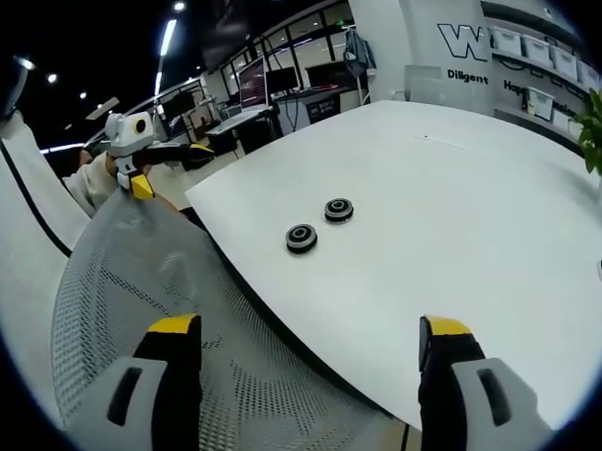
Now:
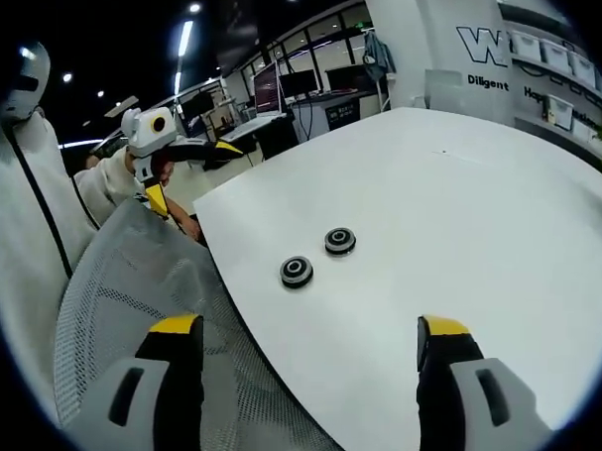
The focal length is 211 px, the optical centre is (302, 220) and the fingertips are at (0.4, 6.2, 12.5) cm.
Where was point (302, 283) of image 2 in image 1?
[307, 248]
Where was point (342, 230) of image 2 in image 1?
[341, 200]
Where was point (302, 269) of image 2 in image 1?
[307, 235]
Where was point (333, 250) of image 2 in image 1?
[333, 217]
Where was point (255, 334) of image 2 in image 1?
[266, 300]
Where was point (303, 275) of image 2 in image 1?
[308, 240]
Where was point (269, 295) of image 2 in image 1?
[275, 263]
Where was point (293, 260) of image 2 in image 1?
[298, 227]
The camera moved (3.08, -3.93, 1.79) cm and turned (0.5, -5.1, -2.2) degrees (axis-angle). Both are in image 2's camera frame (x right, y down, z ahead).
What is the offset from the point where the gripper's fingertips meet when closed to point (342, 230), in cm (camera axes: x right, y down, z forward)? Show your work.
Match in image 1: (341, 200)
Lens distortion: small
With the camera's turn undone = (341, 200) rotated by (-0.5, 5.1, 2.2) degrees = (361, 203)
Disparity in y = 203 − 230 = -27 px
Pixels from centre = 203 − 220 = -17 px
Depth = (focal length × move down − pixels from centre × move ahead) ÷ disparity = (211 × (-3.93) − (-17) × 1.79) ÷ (-27) = (-829.23 − (-30.43)) ÷ (-27) = -798.8 ÷ (-27) = 29.6 cm
Right of the camera = (x − centre x) × depth ÷ focal length = (342 − 302) × 29.6 ÷ 211 = 5.6 cm
Down from the camera = (y − centre y) × depth ÷ focal length = (230 − 220) × 29.6 ÷ 211 = 1.4 cm
From the fingertips = (right, down, depth) − fingertips = (5.6, 1.4, 29.6) − (0.4, 6.2, 12.5) = (5.2, -4.8, 17.1) cm
If I closed now, would that point be between the fingertips? no
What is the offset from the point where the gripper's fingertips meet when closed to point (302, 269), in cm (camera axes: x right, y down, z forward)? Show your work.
Match in image 1: (307, 235)
Lens distortion: small
With the camera's turn undone = (307, 235) rotated by (-0.5, 5.1, 2.2) degrees = (325, 237)
Disparity in y = 237 − 269 = -32 px
Pixels from centre = 237 − 220 = 17 px
Depth = (focal length × move down − pixels from centre × move ahead) ÷ disparity = (211 × (-3.93) − 17 × 1.79) ÷ (-32) = (-829.23 − 30.43) ÷ (-32) = -859.66 ÷ (-32) = 26.9 cm
Right of the camera = (x − centre x) × depth ÷ focal length = (302 − 302) × 26.9 ÷ 211 = 0.0 cm
Down from the camera = (y − centre y) × depth ÷ focal length = (269 − 220) × 26.9 ÷ 211 = 6.2 cm
From the fingertips = (right, down, depth) − fingertips = (0.0, 6.2, 26.9) − (0.4, 6.2, 12.5) = (-0.4, 0.0, 14.4) cm
If I closed now, would that point be between the fingertips? no
